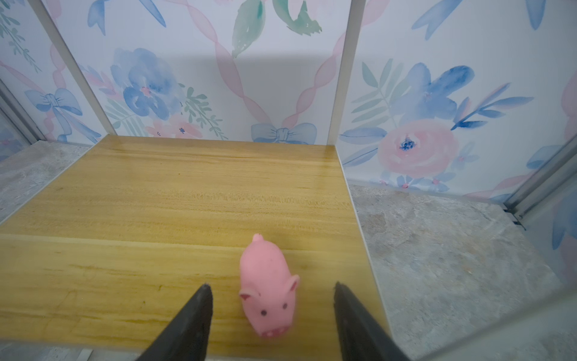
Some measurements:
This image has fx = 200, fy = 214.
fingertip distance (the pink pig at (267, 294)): 11 millimetres.
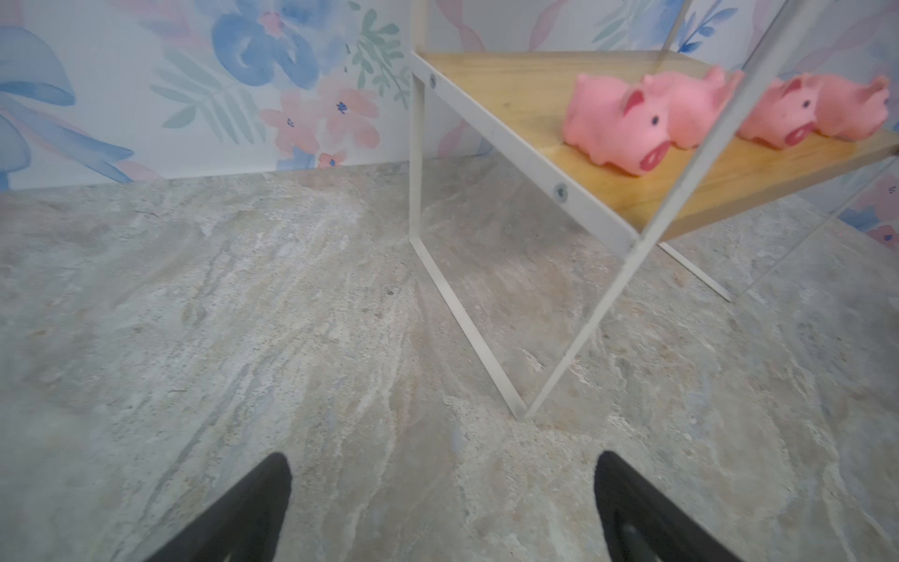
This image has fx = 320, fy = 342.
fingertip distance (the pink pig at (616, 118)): 138 millimetres.
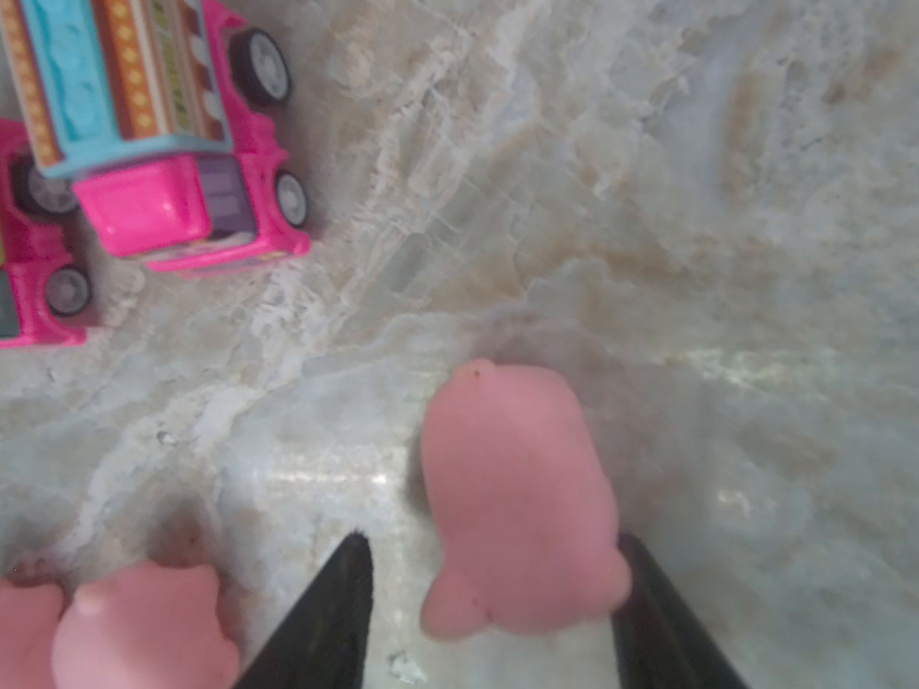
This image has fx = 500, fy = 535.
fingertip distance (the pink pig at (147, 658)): 72 millimetres.
